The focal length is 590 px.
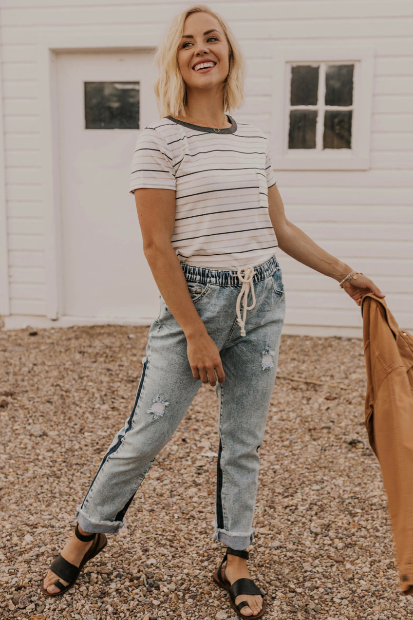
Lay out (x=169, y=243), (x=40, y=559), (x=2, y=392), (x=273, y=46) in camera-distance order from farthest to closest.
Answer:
(x=273, y=46) > (x=2, y=392) > (x=40, y=559) > (x=169, y=243)

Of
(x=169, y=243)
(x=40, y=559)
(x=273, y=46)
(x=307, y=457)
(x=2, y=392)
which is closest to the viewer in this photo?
(x=169, y=243)

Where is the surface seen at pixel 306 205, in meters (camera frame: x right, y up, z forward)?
(0.96, 1.00, 5.62)

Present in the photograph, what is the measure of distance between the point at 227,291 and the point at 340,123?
4.28 m

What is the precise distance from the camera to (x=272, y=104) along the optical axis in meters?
5.52

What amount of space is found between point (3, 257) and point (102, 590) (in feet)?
15.0

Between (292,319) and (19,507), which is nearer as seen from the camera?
(19,507)

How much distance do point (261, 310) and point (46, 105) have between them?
4.63 metres

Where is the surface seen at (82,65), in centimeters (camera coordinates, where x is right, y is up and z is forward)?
(-122, 241, 577)

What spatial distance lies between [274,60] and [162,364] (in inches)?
174

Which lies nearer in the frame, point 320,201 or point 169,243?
point 169,243

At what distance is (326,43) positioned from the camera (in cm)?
536

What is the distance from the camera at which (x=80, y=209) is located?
6.02 meters

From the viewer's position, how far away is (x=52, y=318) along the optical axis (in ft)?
20.0

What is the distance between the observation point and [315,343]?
5.63 m

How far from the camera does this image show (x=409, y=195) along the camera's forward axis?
18.1 ft

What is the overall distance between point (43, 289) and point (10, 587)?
166 inches

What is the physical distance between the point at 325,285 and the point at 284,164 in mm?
1225

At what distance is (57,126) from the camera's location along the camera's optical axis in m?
5.90

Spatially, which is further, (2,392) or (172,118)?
(2,392)

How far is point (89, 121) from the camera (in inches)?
233

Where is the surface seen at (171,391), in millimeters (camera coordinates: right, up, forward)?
(-113, -261, 1881)

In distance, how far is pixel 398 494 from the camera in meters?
1.67
